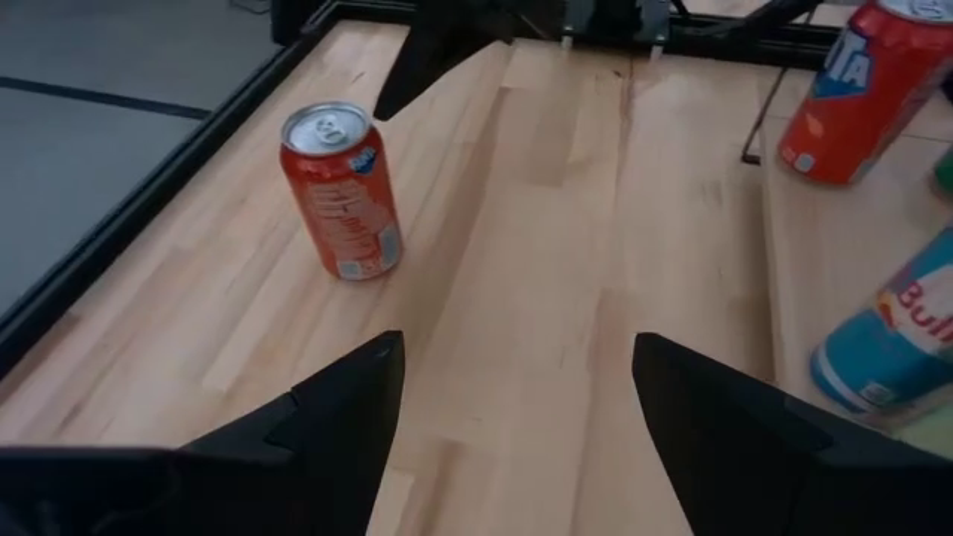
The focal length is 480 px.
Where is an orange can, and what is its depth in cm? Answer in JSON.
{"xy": [344, 191], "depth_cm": 29.6}
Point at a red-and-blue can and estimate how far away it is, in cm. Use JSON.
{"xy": [856, 90], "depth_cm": 30.9}
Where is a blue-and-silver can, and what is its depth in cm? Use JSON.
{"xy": [894, 335], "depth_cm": 21.3}
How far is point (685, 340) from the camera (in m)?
0.34
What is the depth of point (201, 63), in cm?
227.6
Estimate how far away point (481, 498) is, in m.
0.28
